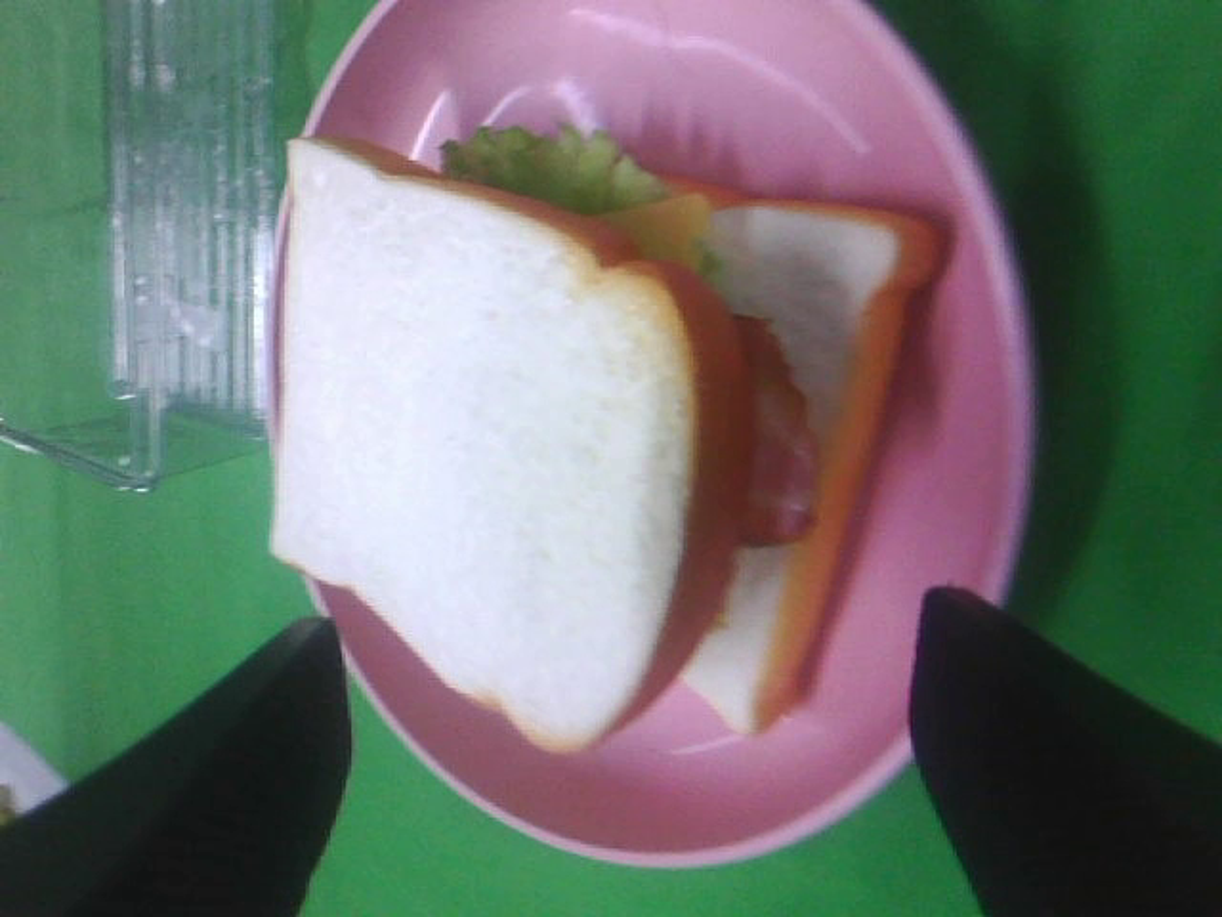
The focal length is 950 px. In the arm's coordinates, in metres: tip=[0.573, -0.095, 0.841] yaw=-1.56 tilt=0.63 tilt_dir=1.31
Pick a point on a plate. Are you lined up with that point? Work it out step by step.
Plate: at (766, 96)
Going straight down, the gripper lands at: (902, 536)
Gap right in the image ≈ -0.035 m
Gap up in the image ≈ 0.088 m
Image right, in the arm's axes = (cos(yaw), sin(yaw)) = (cos(-1.56), sin(-1.56)) = (0.011, -1.000)
Image up, in the arm's axes = (-sin(yaw), cos(yaw)) = (1.000, 0.011)
Move = gap right × image right + gap up × image up = -0.035 × (0.011, -1.000) + 0.088 × (1.000, 0.011) = (0.088, 0.036) m
New position = tip + move = (0.573, -0.095) + (0.088, 0.036) = (0.661, -0.059) m
Distance to move = √(0.088² + 0.036²) = 0.095 m
Lined up (within 0.02 m)? 0.095 ≥ 0.02, so no
